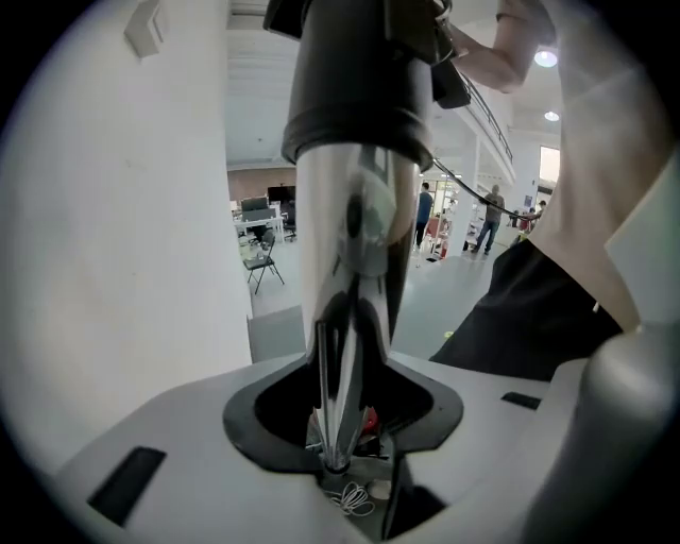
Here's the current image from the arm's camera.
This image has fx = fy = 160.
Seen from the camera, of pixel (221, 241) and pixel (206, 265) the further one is pixel (221, 241).
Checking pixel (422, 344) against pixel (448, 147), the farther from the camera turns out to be pixel (448, 147).
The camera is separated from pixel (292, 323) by 1307 millimetres.
